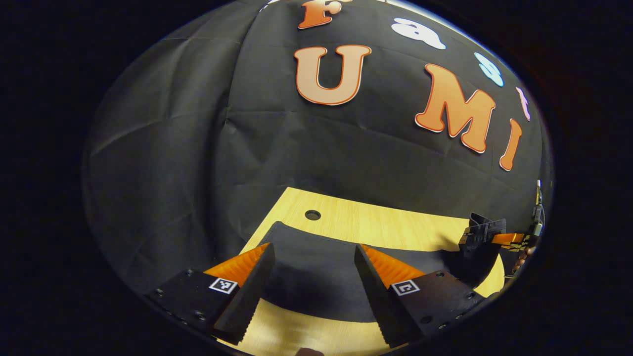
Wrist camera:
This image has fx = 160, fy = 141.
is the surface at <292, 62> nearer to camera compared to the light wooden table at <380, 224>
Yep.
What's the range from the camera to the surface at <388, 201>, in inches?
Approximately 21.4 in.
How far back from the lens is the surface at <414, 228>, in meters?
0.529 m or so.
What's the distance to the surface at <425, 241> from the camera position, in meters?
I'd estimate 0.464 m.
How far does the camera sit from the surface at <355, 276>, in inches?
The camera is 12.6 in from the surface at <355, 276>.
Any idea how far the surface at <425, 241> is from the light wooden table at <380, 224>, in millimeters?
215 mm
